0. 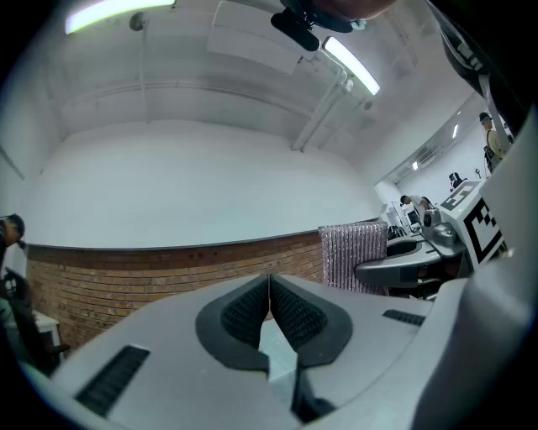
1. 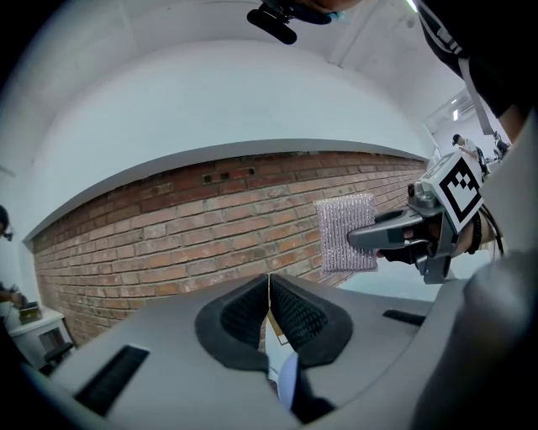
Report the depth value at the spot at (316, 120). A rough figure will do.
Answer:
About 0.5 m.
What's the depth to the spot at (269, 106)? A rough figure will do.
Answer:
About 0.5 m.
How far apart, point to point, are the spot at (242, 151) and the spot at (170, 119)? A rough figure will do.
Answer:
About 0.4 m.
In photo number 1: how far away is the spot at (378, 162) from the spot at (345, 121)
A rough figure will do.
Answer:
About 0.6 m.
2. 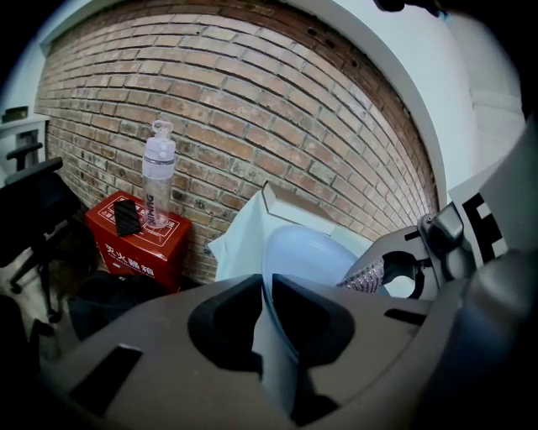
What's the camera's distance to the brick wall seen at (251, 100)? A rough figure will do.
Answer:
About 0.3 m.
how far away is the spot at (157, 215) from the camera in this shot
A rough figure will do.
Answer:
About 0.3 m.
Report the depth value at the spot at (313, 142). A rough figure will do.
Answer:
About 0.4 m.
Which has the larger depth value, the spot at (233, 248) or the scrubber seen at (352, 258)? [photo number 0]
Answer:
The spot at (233, 248).
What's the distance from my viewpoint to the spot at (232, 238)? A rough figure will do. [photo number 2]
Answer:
About 0.4 m.
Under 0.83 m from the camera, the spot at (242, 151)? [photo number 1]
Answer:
Yes.
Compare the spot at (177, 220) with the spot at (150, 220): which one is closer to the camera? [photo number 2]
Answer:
The spot at (150, 220).
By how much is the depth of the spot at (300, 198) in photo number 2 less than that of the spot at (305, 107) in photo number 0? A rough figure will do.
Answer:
1.2 m.
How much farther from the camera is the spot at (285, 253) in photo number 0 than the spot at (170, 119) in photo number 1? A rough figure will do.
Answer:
0.8 m.
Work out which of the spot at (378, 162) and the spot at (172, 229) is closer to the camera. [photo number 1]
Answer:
The spot at (172, 229).
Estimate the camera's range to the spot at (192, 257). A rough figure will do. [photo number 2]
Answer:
About 0.5 m.
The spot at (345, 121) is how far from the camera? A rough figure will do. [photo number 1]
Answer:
About 0.6 m.
